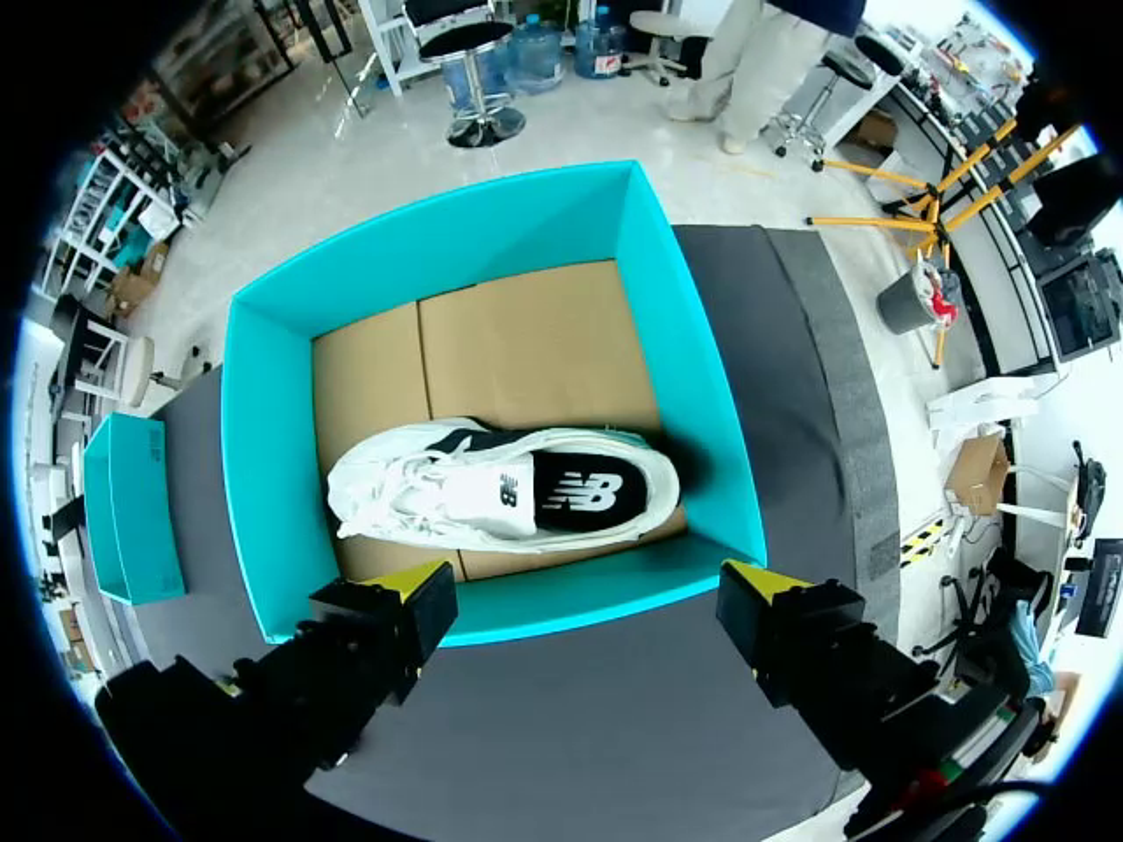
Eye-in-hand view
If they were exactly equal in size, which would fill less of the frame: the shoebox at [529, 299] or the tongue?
the shoebox

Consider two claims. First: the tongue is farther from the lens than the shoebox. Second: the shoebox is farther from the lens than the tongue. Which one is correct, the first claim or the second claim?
the second claim

